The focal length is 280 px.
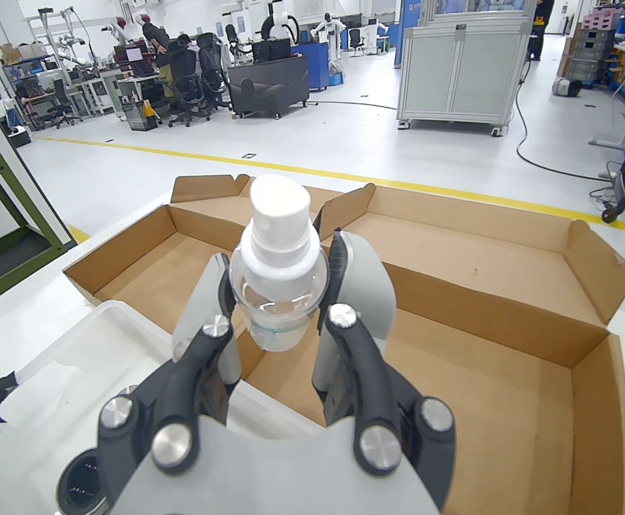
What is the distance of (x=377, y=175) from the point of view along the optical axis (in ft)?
6.319

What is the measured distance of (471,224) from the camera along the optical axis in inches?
18.22

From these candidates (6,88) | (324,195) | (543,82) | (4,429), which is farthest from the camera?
(6,88)

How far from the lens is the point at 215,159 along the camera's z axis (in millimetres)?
2518

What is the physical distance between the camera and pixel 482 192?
5.330 ft

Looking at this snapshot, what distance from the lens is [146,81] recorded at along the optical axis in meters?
3.401

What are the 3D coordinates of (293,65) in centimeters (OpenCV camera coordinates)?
(-23.4, -231.1, 324.8)

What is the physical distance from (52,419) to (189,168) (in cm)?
252.4

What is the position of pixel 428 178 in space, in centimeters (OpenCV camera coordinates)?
(73.7, -50.6, 181.7)

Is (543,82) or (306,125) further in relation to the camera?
(543,82)

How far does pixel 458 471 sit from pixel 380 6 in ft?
21.345

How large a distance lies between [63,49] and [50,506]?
6388mm

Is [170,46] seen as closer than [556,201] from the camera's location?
No

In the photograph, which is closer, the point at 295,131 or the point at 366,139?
the point at 366,139

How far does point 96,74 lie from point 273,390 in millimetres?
5813

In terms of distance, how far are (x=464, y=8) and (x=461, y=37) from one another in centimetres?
46.6

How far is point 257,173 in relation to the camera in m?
2.157

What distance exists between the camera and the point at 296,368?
1.044ft

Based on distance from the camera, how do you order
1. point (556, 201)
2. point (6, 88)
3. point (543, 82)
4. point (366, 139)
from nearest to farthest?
point (556, 201) < point (366, 139) < point (543, 82) < point (6, 88)

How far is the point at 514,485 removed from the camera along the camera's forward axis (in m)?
0.226

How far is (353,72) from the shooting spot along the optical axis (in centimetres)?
467.6

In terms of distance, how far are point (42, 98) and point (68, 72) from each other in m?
0.750

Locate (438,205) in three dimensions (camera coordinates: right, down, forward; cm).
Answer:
(21.3, -8.9, 48.6)
